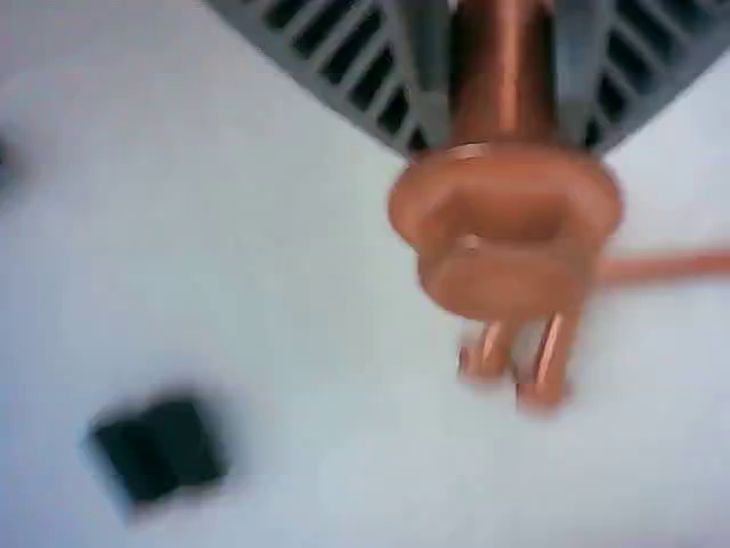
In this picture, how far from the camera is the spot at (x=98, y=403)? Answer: 33 cm
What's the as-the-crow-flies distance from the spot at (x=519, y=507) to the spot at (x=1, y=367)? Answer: 34 cm
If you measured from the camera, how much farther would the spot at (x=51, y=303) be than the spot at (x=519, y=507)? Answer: 5 cm
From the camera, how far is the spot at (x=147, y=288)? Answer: 35 cm
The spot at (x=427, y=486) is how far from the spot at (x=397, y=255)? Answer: 15 cm
